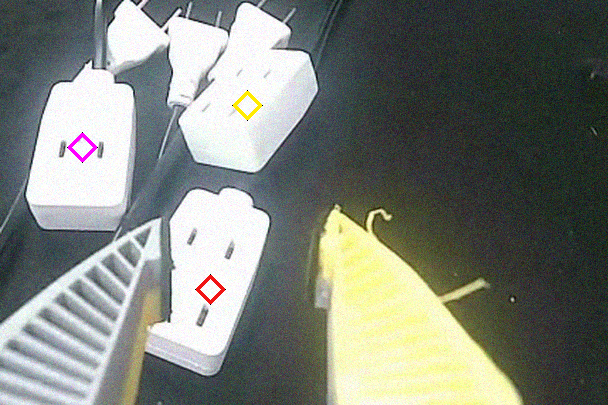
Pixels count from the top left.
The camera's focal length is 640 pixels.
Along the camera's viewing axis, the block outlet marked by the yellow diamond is 209 millimetres out.
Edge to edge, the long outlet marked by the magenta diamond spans 31 millimetres.
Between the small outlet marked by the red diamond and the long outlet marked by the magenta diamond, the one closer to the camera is the small outlet.
